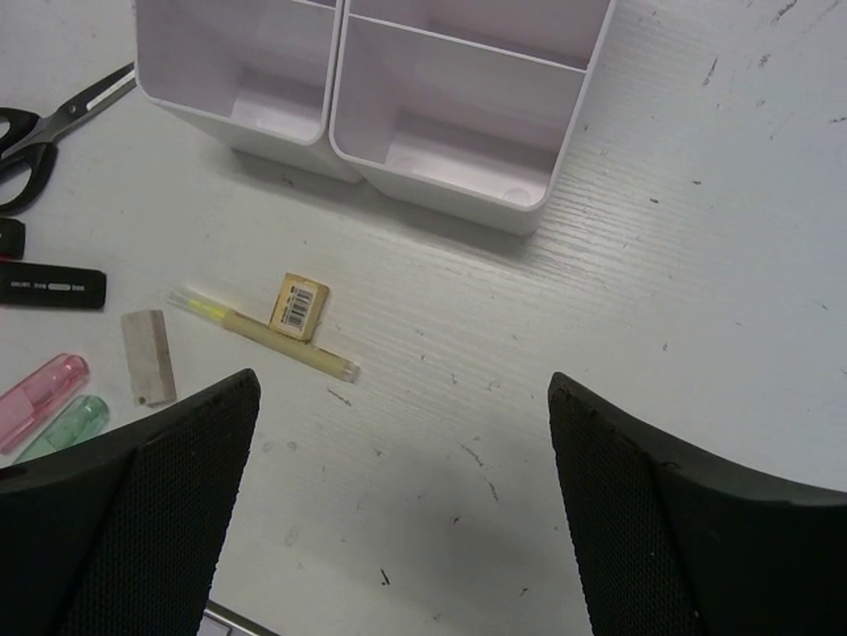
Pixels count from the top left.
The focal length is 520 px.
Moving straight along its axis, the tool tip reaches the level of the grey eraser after 10.1cm.
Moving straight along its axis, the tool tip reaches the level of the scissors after 20.4cm.
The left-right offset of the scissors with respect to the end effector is 24.0cm left.
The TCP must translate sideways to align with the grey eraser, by 15.6cm left.
